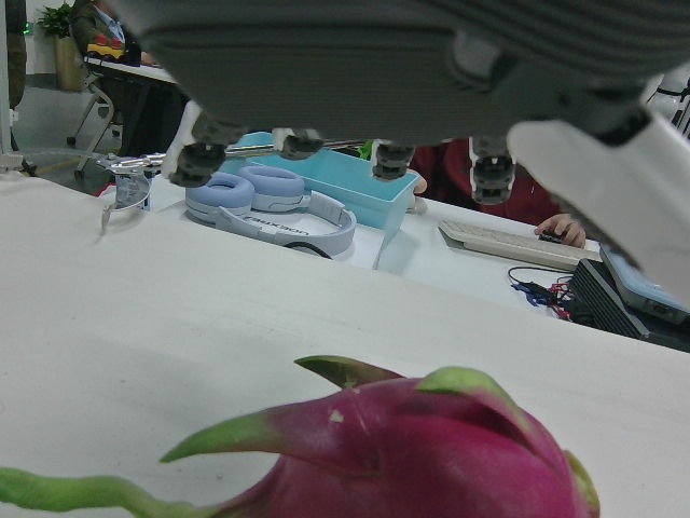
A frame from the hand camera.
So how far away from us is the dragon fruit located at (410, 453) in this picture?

In this image, the depth of the dragon fruit located at (410, 453) is roughly 15.6 centimeters.

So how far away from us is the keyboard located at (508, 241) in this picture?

In this image, the depth of the keyboard located at (508, 241) is roughly 91.4 centimeters.

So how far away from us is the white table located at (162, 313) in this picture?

In this image, the depth of the white table located at (162, 313) is roughly 36.8 centimeters.

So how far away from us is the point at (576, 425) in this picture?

In this image, the depth of the point at (576, 425) is roughly 35.0 centimeters.

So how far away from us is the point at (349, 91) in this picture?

In this image, the depth of the point at (349, 91) is roughly 8.6 centimeters.

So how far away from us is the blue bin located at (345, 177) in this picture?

In this image, the depth of the blue bin located at (345, 177) is roughly 91.7 centimeters.

